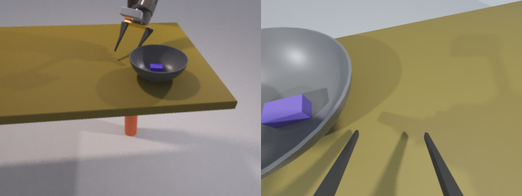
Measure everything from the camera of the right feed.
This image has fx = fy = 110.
Estimate the depth separation of the spot at 505,26 relative to the block near 286,111. I need it in centimeters.

22.8 centimeters.

Range to the spot at 419,53? I need it in centimeters.

23.6 centimeters.

Which lies at a shorter distance from the camera: the spot at 281,87 or the spot at 308,15?

The spot at 281,87.

For this image, determine the depth of the bowl near 306,75. I need it in centimeters.

16.7 centimeters.

